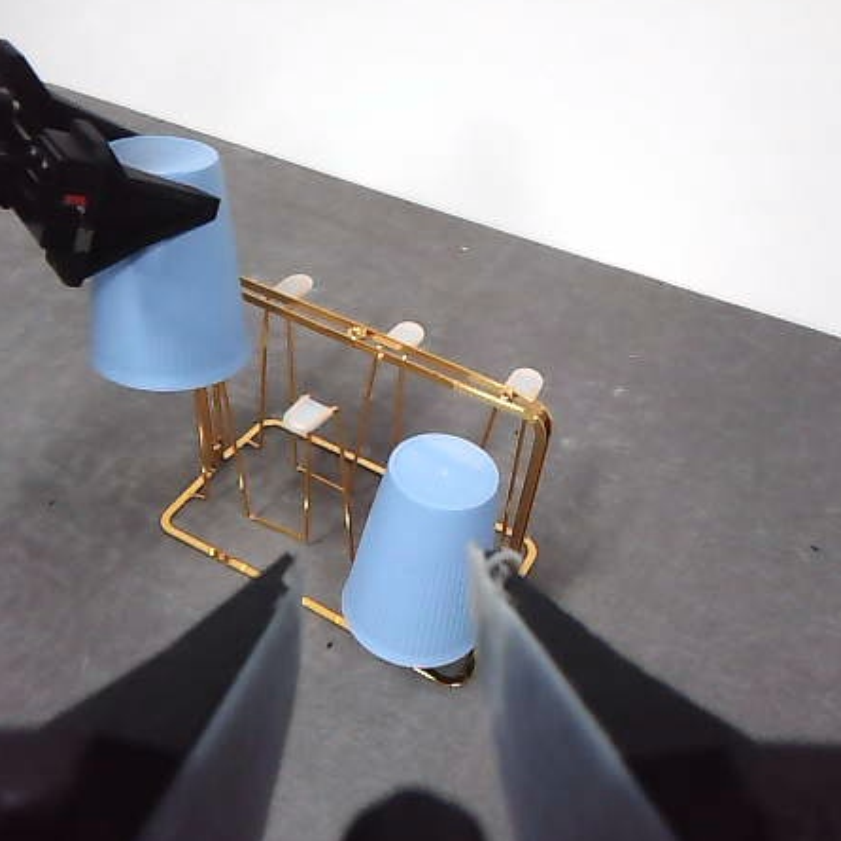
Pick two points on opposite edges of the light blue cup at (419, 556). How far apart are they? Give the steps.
True size: about 12.6 cm
Opposite edges: (398, 664), (445, 434)
Apparent size = sqrt((445 - 398)^2 + (664 - 434)^2) = 235 px
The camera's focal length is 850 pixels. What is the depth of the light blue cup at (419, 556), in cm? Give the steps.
Distance = focal length * true size / apparent size = 850 * 12.6 / 235 = 45.6 cm
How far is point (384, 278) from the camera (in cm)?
78.7
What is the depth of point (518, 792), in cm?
10.8
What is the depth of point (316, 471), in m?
0.604
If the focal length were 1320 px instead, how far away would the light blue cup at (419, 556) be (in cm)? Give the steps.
Distance = focal length * true size / apparent size = 1320 * 12.6 / 235 = 70.8 cm
